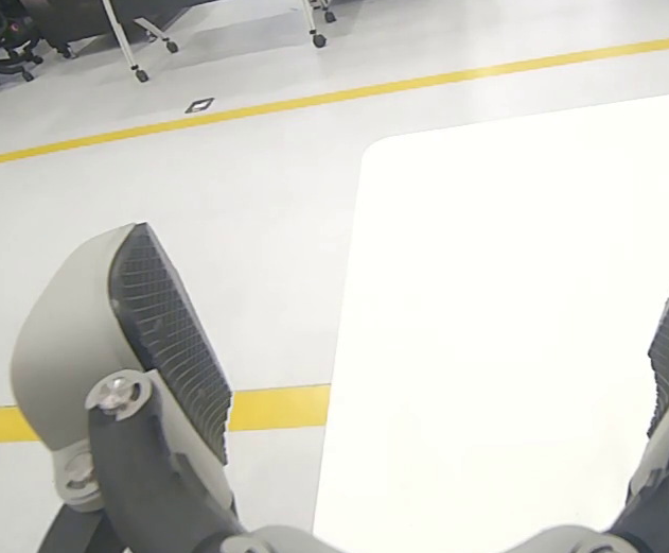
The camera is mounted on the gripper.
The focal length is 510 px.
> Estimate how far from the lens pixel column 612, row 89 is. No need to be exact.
1.7 m
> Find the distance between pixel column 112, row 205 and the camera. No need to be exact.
2.1 m
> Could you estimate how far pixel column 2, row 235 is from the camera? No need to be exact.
2.2 m
